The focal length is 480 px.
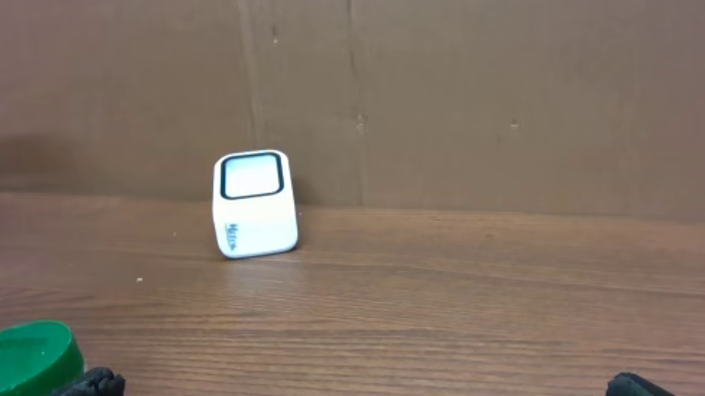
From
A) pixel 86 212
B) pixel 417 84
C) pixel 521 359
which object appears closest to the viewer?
pixel 521 359

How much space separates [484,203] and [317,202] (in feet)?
0.764

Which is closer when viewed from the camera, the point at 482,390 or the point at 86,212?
the point at 482,390

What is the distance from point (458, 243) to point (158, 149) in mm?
469

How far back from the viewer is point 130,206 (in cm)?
72.2

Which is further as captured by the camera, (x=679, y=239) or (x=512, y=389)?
(x=679, y=239)

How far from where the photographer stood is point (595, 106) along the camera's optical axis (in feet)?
1.752

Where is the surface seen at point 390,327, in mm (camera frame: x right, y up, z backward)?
(34, -112, -407)

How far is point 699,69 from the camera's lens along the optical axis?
1.611 ft

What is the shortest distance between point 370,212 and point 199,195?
27.6 cm

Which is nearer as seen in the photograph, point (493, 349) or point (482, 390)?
point (482, 390)

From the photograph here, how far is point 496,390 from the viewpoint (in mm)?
329

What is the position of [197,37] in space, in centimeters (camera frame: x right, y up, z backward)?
(-20.0, 20.8, -64.0)

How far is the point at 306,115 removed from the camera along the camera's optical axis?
0.638 metres

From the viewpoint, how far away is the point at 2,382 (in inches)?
10.23

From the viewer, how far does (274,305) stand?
1.488 feet

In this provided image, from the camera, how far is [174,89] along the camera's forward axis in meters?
0.680

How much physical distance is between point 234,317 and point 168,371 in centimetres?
7.9

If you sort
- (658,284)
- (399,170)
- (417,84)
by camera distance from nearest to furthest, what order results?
(658,284) < (417,84) < (399,170)

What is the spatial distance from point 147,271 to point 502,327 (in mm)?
379

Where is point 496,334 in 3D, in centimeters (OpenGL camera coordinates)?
(12.0, -11.3, -38.5)

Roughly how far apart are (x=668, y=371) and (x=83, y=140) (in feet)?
2.665

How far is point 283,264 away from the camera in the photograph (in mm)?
527
